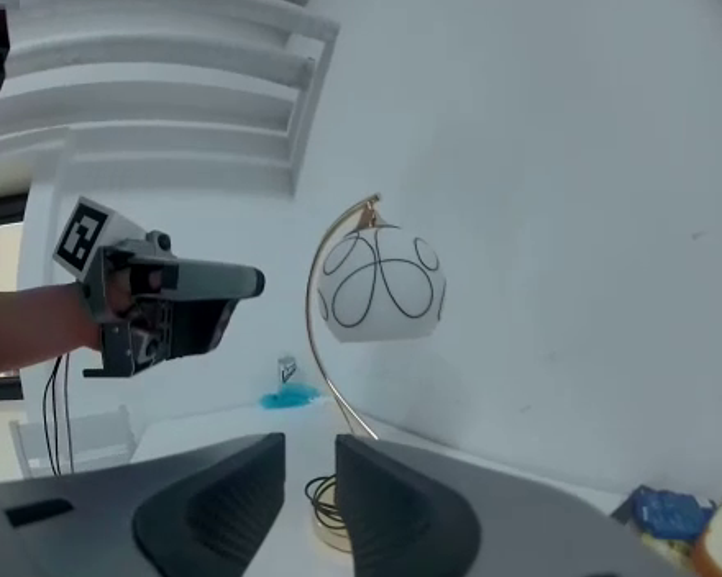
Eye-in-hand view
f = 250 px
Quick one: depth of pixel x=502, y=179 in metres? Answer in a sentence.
It's 0.364 meters away.
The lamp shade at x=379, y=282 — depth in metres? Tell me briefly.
Maybe 0.216 meters.
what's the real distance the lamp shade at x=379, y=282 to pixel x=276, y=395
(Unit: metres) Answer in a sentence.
I'd say 0.673 meters.
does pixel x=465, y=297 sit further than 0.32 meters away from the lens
Yes.
